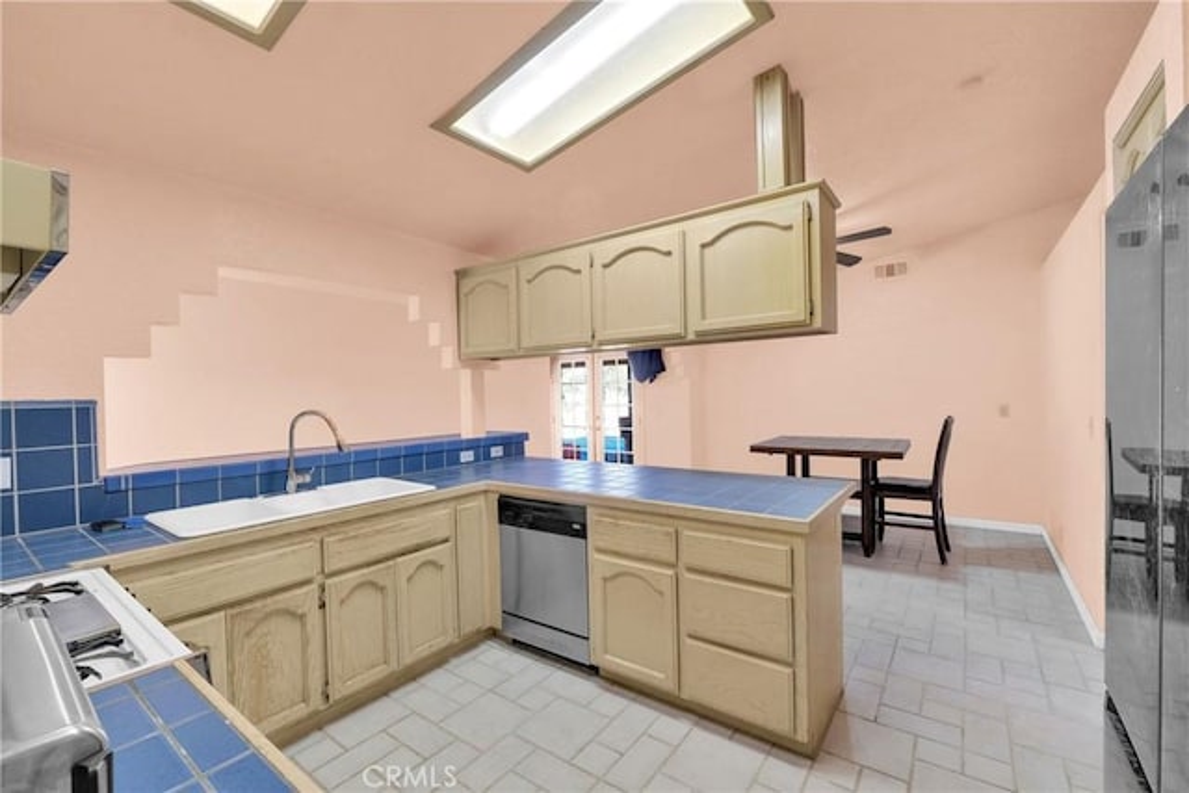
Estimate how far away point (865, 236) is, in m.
3.31
